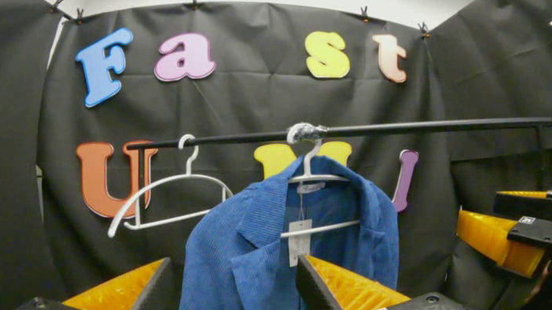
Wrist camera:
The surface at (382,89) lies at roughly 33 in from the camera.
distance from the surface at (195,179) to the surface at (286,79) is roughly 19 in
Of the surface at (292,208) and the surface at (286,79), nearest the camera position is the surface at (292,208).
